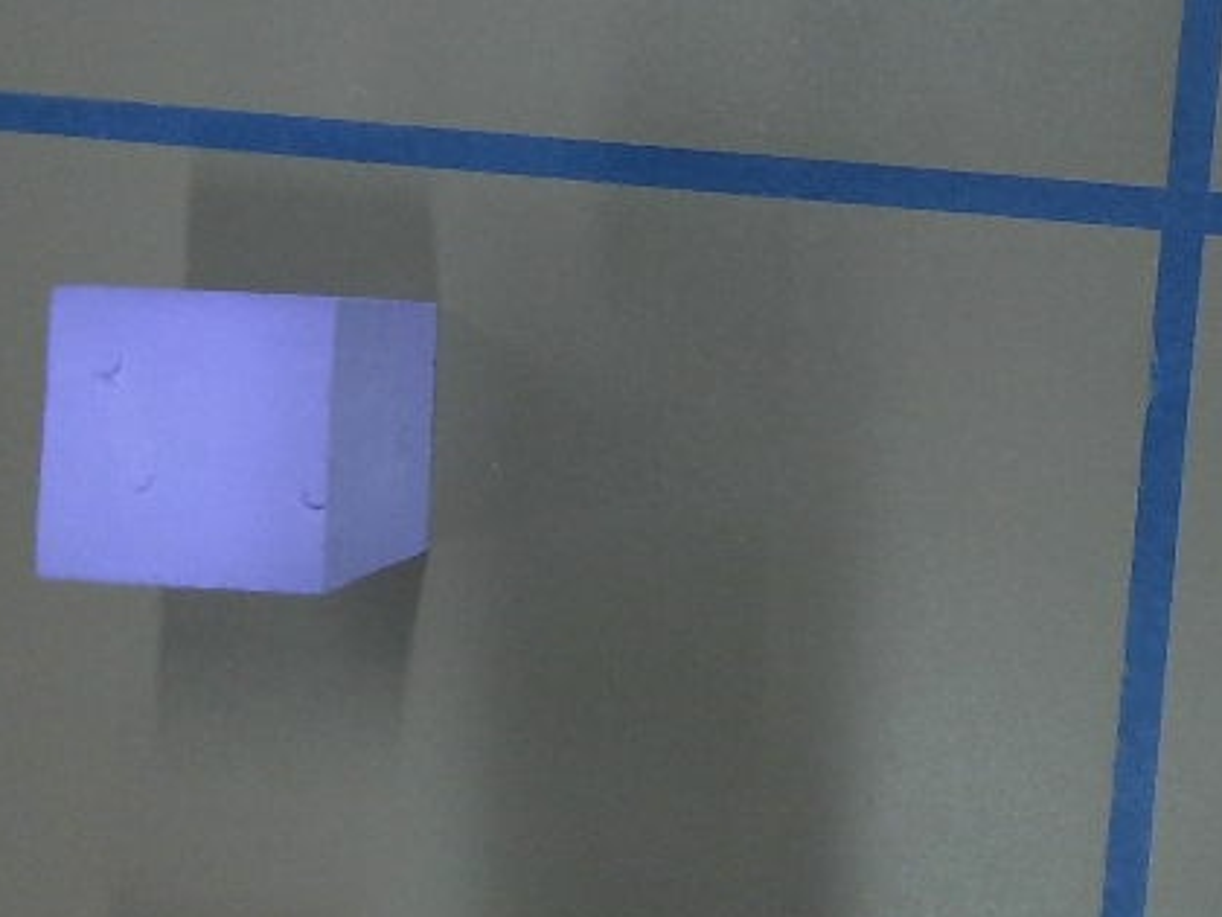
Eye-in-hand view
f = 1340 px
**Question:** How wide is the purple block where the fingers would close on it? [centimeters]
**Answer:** approximately 8.3cm

